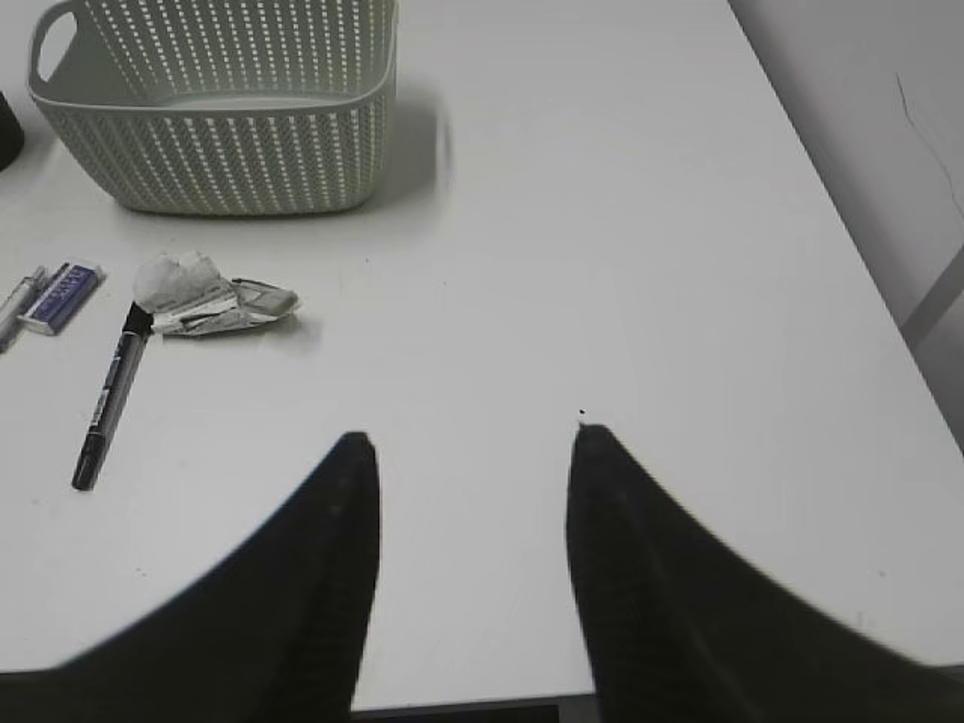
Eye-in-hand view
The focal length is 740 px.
the waste paper @ (204, 291) horizontal side vs hand: Left.
fingers to the waste paper @ (204, 291) forward along the gripper's pointing direction: 28 centimetres.
